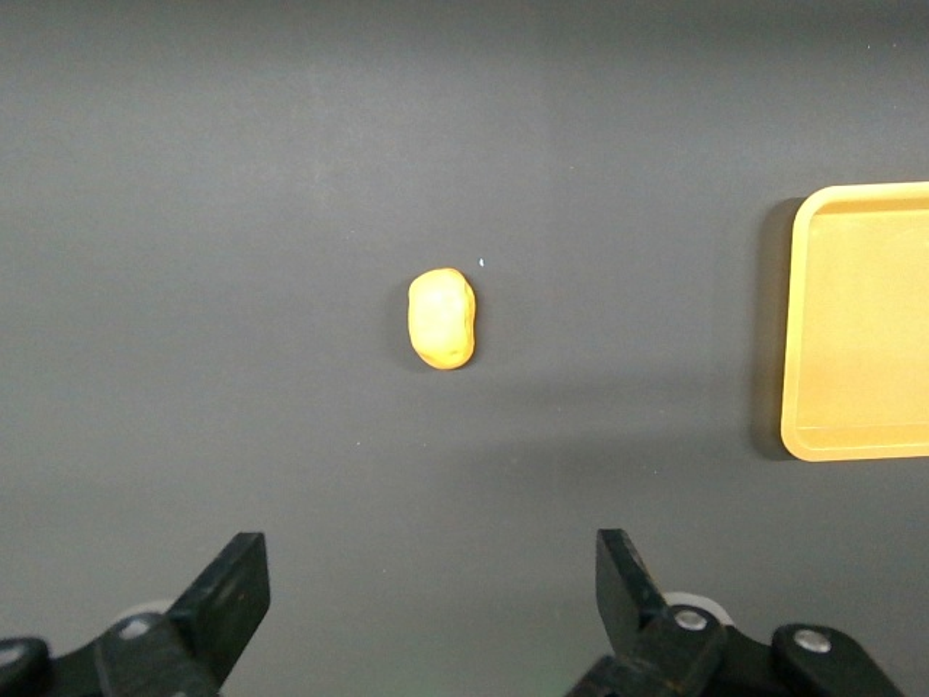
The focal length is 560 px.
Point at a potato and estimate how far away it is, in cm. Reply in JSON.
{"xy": [443, 318], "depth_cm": 50.0}
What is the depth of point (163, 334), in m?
0.548
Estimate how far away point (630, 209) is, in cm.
53.2
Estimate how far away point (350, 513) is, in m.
0.583
